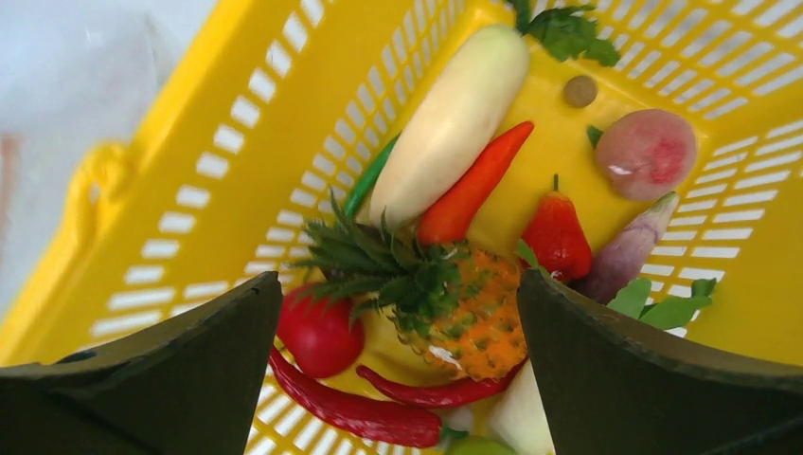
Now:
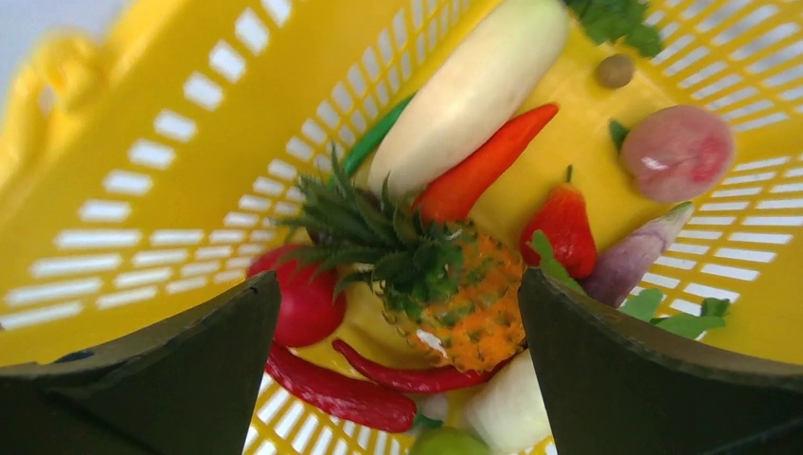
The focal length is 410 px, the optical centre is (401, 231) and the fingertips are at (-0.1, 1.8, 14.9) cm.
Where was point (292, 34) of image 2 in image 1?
[280, 104]
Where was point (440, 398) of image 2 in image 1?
[465, 410]
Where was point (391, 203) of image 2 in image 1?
[390, 233]
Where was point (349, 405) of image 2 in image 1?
[378, 425]
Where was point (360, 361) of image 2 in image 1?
[383, 383]
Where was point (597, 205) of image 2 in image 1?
[586, 207]
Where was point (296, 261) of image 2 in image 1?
[311, 296]
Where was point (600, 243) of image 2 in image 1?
[596, 242]
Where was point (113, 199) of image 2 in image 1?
[149, 264]
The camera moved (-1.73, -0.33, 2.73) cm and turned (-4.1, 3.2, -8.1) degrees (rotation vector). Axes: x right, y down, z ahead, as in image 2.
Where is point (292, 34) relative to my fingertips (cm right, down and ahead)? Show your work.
Same point in image 1: (280, 104)
Lens distortion: small
Corrected for the turn = (280, 104) rotated by (4.1, -3.2, 8.1) degrees = (273, 50)
Disparity in x = 273 - 292 = -19 px
Pixels from centre = 273 - 401 = -128 px
Depth = (focal length * move right - pixels from centre * move ahead) / disparity = (410 * (-1.73) - (-128) * 2.73) / (-19) = (-709.3 - (-349.44)) / (-19) = -359.86 / (-19) = 18.9 cm
Right of the camera = (x - centre x) * depth / focal length = (292 - 401) * 18.9 / 410 = -5.0 cm
Down from the camera = (y - centre y) * depth / focal length = (34 - 231) * 18.9 / 410 = -9.1 cm
From the fingertips = (right, down, depth) - fingertips = (-5.0, -9.1, 18.9) - (-0.1, 1.8, 14.9) = (-4.9, -10.9, 4.0) cm
Between the fingers? no
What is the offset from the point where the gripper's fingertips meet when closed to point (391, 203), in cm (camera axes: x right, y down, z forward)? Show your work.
Same point in image 1: (390, 233)
Lens distortion: small
Corrected for the turn = (390, 233) rotated by (4.1, -3.2, 8.1) degrees = (369, 200)
Disparity in x = 369 - 391 = -22 px
Pixels from centre = 369 - 401 = -32 px
Depth = (focal length * move right - pixels from centre * move ahead) / disparity = (410 * (-1.73) - (-32) * 2.73) / (-22) = (-709.3 - (-87.36)) / (-22) = -621.94 / (-22) = 28.3 cm
Right of the camera = (x - centre x) * depth / focal length = (391 - 401) * 28.3 / 410 = -0.7 cm
Down from the camera = (y - centre y) * depth / focal length = (203 - 231) * 28.3 / 410 = -1.9 cm
From the fingertips = (right, down, depth) - fingertips = (-0.7, -1.9, 28.3) - (-0.1, 1.8, 14.9) = (-0.6, -3.7, 13.4) cm
Between the fingers? no
